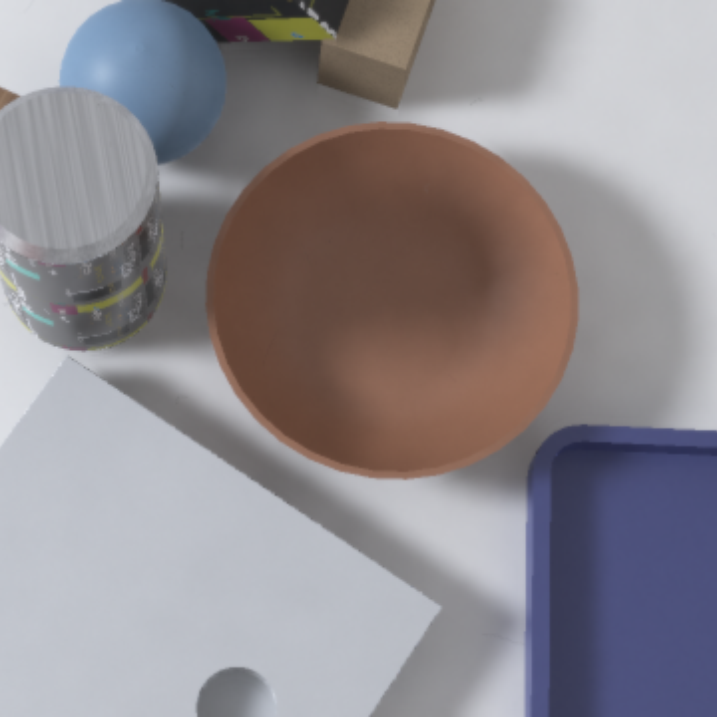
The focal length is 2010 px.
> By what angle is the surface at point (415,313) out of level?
0 deg
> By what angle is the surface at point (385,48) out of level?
1 deg
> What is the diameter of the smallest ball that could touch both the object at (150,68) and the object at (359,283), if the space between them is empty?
28 millimeters
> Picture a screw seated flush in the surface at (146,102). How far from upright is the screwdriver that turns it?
37 deg
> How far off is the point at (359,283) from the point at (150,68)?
123 millimeters
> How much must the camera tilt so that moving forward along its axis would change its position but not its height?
74 deg
